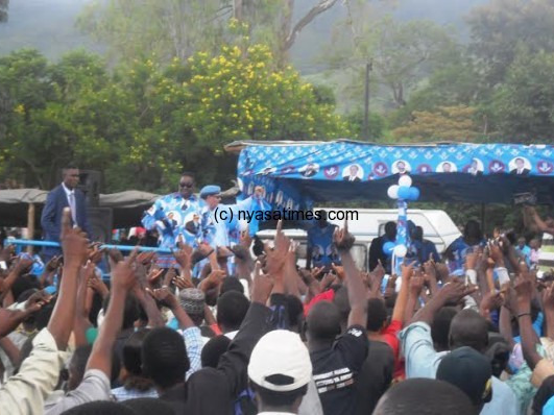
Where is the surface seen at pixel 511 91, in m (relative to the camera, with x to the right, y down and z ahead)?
(8.05, -3.99, 33.72)

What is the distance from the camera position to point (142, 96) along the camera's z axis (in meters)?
27.2

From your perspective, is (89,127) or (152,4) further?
(152,4)

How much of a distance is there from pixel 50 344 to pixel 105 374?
0.27 metres

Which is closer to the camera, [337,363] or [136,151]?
[337,363]

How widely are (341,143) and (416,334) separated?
7.04m

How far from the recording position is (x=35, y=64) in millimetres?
25617

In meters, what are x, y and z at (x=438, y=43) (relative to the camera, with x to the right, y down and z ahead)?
(10.50, -10.67, 63.84)

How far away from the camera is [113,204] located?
56.9 ft

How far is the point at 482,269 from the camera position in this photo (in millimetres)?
6440

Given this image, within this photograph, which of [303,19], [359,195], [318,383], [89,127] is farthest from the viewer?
[303,19]

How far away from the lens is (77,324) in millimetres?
4847

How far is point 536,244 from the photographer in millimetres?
16250

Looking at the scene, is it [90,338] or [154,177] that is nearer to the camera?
[90,338]

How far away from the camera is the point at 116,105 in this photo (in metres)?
26.1

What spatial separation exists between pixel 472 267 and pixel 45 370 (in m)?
4.93

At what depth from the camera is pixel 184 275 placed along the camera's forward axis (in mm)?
6299

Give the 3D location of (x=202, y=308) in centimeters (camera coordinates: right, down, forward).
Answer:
(-40, 54, 527)

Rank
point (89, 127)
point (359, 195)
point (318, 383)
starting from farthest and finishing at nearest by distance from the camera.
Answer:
1. point (89, 127)
2. point (359, 195)
3. point (318, 383)

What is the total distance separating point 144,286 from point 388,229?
23.8 ft

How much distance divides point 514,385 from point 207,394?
1.49 meters

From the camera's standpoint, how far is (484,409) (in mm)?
4048

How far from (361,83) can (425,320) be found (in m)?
55.3
